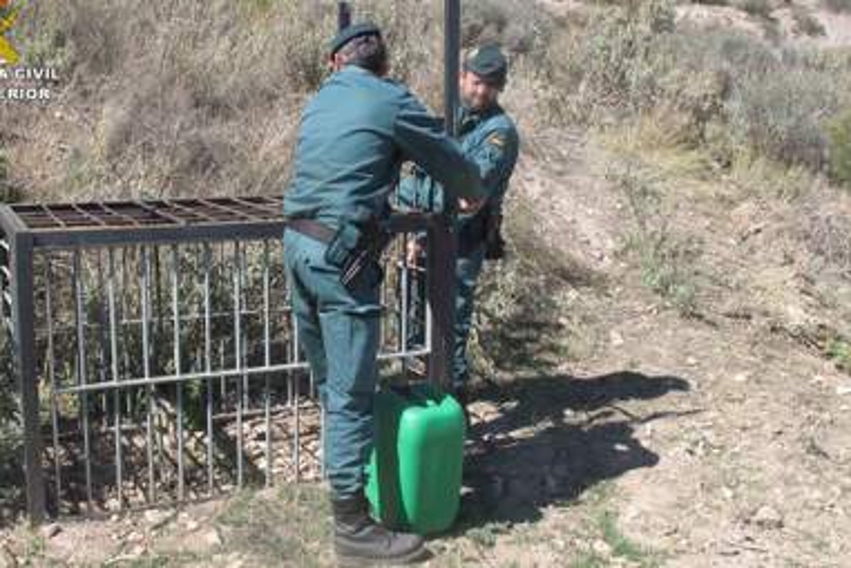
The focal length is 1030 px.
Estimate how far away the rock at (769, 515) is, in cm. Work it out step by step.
Endpoints: (750, 519), (783, 519)
Actual span ~ 14.0 cm
Span in pixels = 783 - 750 = 33 px
Depth = focal length * actual span / span in pixels = 1030 * 14.0 / 33 = 437.0 cm
